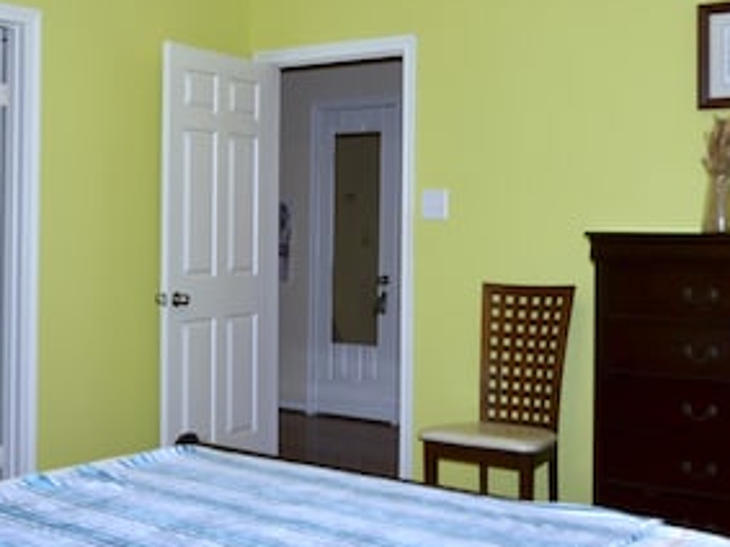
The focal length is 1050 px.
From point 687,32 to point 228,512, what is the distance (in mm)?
2772

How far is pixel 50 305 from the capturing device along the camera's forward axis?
4.16m

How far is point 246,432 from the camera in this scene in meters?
4.89

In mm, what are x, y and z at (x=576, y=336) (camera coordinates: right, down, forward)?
(830, 245, 4251)

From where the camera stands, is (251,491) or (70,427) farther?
(70,427)

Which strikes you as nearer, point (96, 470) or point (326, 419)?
point (96, 470)

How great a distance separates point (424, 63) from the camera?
4.60 metres

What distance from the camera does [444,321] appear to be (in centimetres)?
460

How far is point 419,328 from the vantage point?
4656 millimetres

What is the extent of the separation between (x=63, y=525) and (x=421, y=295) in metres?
2.83

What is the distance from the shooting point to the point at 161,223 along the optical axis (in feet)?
14.9

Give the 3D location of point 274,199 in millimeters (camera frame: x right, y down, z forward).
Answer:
(-439, -357, 5052)

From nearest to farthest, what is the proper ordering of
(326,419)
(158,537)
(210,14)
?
(158,537)
(210,14)
(326,419)

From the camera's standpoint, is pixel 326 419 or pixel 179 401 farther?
pixel 326 419

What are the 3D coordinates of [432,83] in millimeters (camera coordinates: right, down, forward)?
(290, -830, 4584)

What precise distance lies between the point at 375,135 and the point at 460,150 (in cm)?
213

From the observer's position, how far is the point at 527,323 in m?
4.23

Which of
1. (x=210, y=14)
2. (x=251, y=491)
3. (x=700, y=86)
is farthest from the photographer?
(x=210, y=14)

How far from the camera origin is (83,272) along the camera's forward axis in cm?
430

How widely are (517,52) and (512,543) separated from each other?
2.82 meters

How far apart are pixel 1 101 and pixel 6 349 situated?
98 cm

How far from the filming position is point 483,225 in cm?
447

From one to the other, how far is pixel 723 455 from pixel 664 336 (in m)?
0.41
